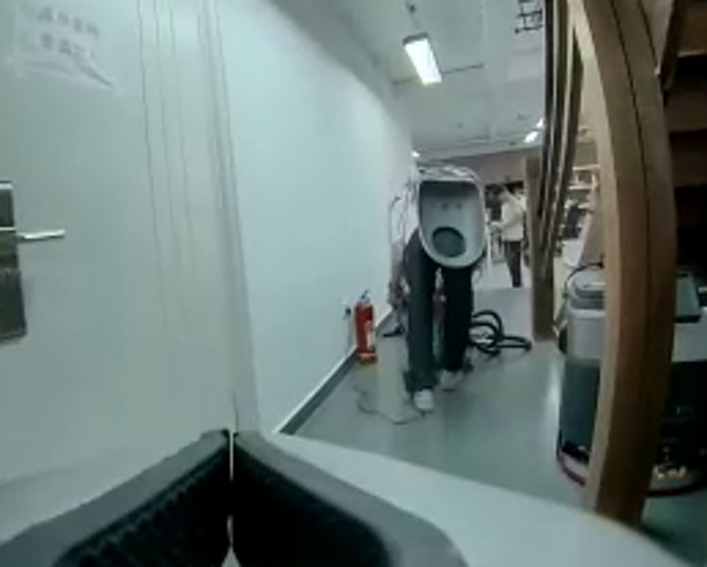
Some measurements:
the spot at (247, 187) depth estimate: 1.85 m
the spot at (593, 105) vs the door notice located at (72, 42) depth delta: 0.32 m
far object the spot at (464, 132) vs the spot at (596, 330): the spot at (464, 132)
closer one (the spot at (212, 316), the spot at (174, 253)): the spot at (174, 253)
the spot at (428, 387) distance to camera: 2.58 m
